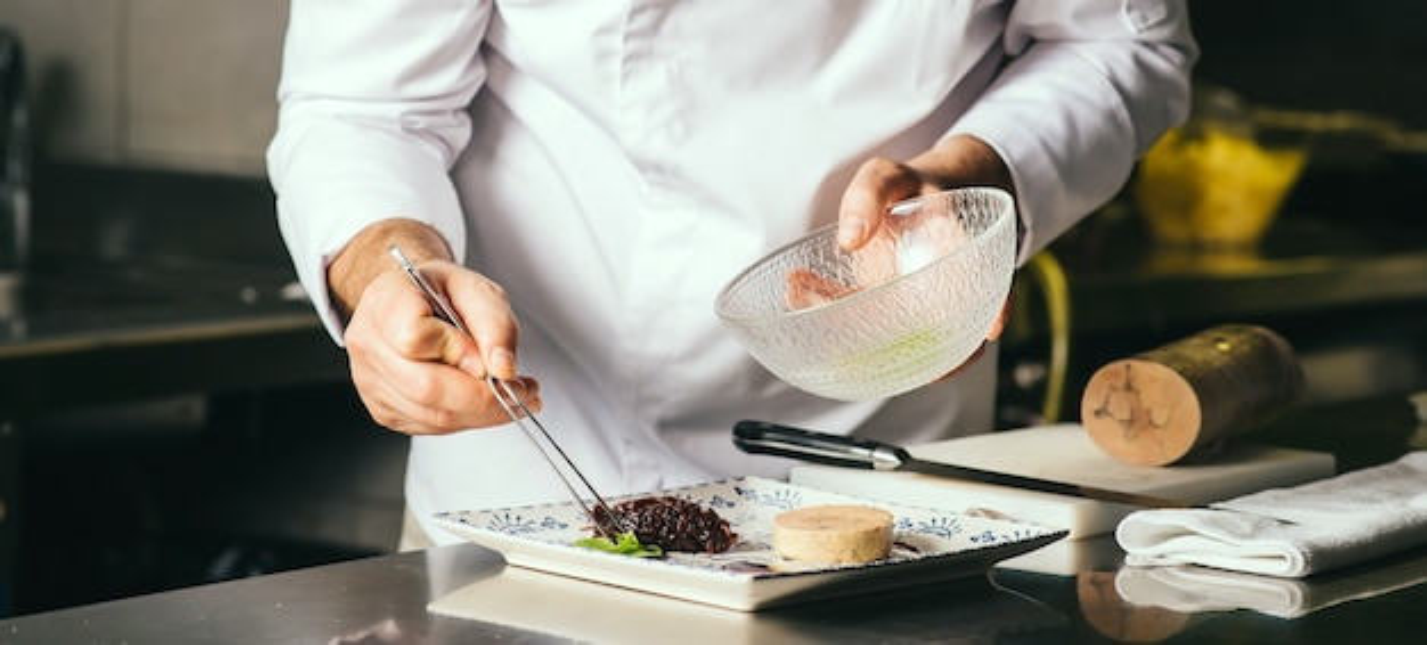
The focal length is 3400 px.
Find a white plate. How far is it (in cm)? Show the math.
Pixel: (755, 545)
Opposite edges: (436, 518), (1061, 536)
Apparent size = sqrt((1061 - 436)^2 + (536 - 518)^2) = 625 px
Real size: about 35.1 cm
Depth = focal length * real size / apparent size = 3400 * 35.1 / 625 = 190.9 cm
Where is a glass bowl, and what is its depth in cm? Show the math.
Pixel: (878, 297)
Opposite edges: (746, 347), (1015, 247)
Apparent size = sqrt((1015 - 746)^2 + (347 - 247)^2) = 287 px
Real size: about 16.5 cm
Depth = focal length * real size / apparent size = 3400 * 16.5 / 287 = 195.5 cm
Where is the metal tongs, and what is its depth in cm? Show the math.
Pixel: (523, 415)
Opposite edges: (393, 245), (616, 536)
Apparent size = sqrt((616 - 393)^2 + (536 - 245)^2) = 367 px
Real size: about 20.9 cm
Depth = focal length * real size / apparent size = 3400 * 20.9 / 367 = 193.6 cm
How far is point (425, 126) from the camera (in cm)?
234.4
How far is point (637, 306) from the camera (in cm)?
232.5
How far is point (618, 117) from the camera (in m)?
2.285
